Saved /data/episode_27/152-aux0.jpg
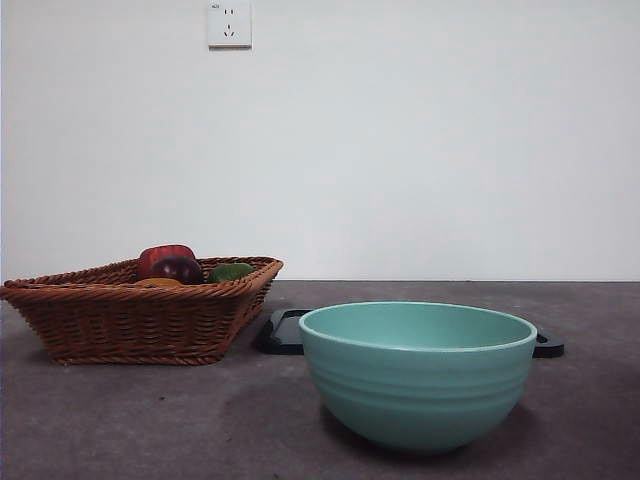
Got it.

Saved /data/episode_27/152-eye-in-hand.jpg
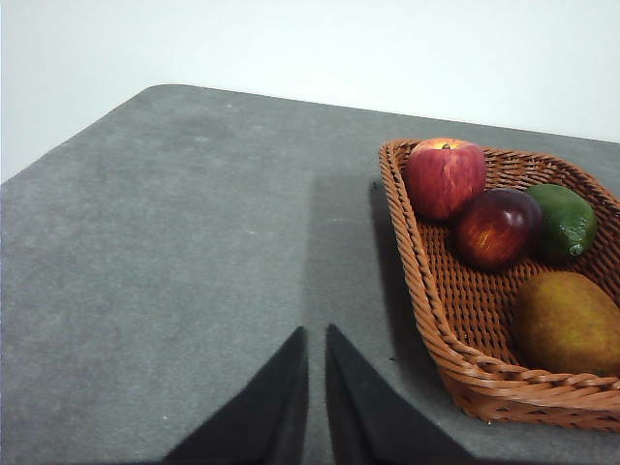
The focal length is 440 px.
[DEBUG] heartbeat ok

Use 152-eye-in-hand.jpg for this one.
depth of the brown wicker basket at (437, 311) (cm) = 22.4
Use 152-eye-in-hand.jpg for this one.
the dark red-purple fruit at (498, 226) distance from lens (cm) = 31.9
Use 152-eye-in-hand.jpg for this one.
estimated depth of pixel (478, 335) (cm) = 28.6
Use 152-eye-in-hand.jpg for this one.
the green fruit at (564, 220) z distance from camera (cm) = 33.9
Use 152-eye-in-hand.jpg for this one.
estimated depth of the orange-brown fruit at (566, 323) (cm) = 25.0
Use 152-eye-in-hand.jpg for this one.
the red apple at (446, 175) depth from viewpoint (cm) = 36.2
